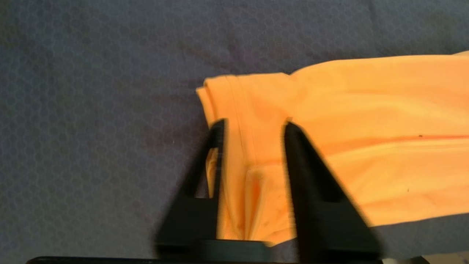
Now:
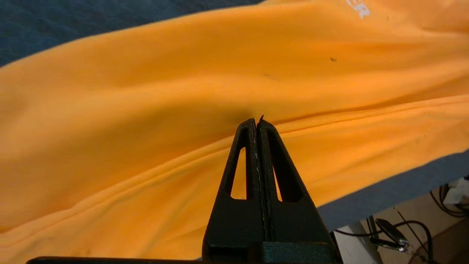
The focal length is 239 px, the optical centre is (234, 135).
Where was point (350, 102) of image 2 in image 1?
out of view
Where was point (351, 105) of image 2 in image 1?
out of view
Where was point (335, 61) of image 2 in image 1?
out of view
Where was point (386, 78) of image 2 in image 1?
out of view
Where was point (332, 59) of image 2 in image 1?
out of view
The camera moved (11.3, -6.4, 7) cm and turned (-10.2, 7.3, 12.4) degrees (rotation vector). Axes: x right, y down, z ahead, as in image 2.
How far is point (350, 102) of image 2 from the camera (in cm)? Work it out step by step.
In image 1: out of view, so can't triangulate
Depth by eye ~ 17.1 cm
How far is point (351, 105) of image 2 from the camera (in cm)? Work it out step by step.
In image 1: out of view, so can't triangulate
Depth by eye ~ 17.1 cm
